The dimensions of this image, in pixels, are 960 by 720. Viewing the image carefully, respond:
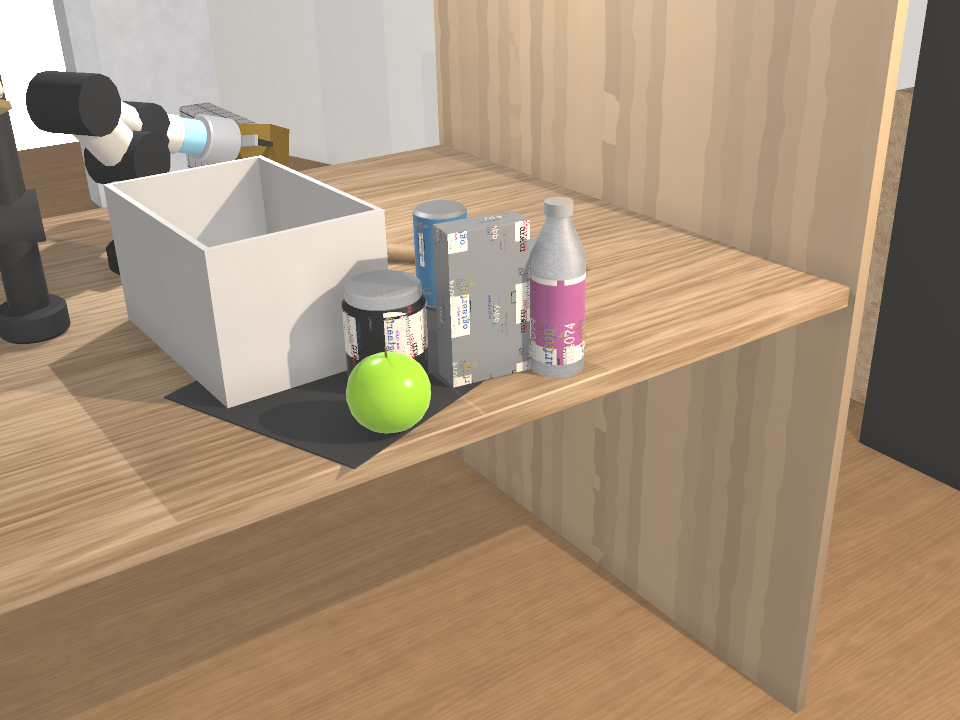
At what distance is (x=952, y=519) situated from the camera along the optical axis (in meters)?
2.073

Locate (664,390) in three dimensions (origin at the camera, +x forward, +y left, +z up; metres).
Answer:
(1.671, -0.300, -0.050)

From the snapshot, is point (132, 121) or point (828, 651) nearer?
point (132, 121)

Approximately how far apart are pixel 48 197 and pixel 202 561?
2.849 metres

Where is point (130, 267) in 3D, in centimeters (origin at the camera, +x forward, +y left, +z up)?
(120.2, 40.8, 10.8)

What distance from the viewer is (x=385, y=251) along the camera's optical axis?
110.3 cm

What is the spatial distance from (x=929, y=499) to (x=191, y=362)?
164.1 cm

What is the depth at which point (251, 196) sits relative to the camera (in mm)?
1308

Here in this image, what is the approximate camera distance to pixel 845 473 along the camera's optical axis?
2.237 meters

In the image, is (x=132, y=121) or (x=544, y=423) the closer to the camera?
(x=132, y=121)

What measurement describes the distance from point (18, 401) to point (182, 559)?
1.001 metres

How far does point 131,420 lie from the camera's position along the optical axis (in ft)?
3.406

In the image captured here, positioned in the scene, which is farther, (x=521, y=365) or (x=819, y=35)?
(x=819, y=35)

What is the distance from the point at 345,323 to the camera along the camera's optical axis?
1.054 metres

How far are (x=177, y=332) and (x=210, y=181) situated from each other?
0.788ft

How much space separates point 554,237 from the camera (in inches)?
41.13

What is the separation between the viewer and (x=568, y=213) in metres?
1.040

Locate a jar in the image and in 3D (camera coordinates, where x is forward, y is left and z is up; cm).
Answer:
(384,317), at (102.6, 9.5, 4.2)
